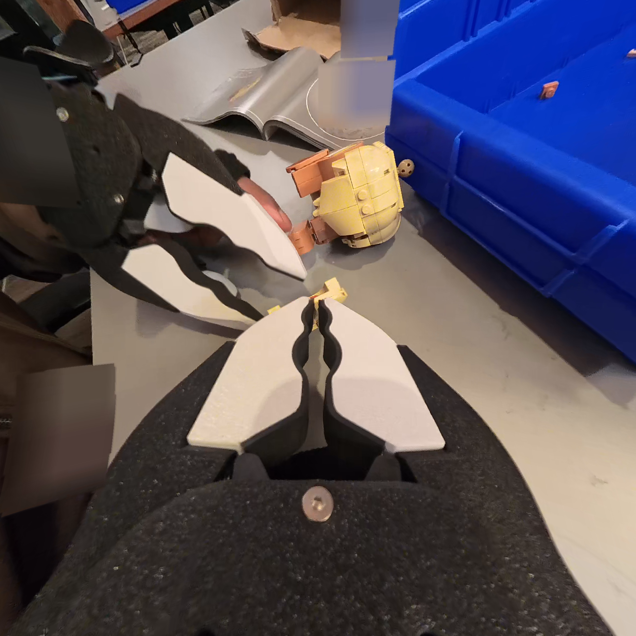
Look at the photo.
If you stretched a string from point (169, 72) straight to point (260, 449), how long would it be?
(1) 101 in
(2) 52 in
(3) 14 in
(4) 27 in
4
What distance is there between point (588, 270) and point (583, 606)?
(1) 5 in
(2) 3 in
1
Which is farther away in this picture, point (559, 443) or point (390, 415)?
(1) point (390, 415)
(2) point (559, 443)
2
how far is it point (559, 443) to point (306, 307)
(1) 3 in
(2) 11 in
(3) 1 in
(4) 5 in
4
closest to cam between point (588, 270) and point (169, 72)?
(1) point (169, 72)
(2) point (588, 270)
2
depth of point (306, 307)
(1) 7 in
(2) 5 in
2
